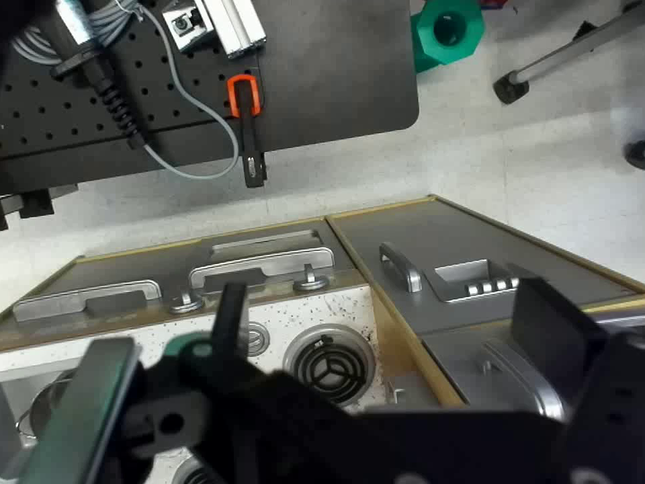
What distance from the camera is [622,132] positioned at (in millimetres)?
1285

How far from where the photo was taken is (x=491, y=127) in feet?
4.092

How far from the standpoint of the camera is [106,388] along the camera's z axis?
90 millimetres

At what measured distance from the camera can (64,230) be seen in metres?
1.185

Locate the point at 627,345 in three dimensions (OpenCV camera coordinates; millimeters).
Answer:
(73, 25, 122)

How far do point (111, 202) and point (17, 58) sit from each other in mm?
769

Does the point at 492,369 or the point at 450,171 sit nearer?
the point at 492,369

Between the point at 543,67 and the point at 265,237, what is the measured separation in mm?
722

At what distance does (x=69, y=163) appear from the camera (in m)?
0.485

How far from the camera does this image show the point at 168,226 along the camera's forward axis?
1208 mm

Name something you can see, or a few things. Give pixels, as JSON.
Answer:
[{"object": "pot", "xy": [44, 407]}, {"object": "grapes", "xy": [178, 345]}]

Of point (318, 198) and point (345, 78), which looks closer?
point (345, 78)

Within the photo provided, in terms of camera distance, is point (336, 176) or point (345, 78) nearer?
point (345, 78)

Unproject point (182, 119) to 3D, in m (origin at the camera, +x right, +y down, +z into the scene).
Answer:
(-0.137, -0.120, 0.476)

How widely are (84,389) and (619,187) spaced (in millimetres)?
1479

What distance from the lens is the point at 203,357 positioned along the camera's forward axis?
0.363 ft

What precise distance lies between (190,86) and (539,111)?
3.408 ft

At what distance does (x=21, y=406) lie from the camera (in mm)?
724
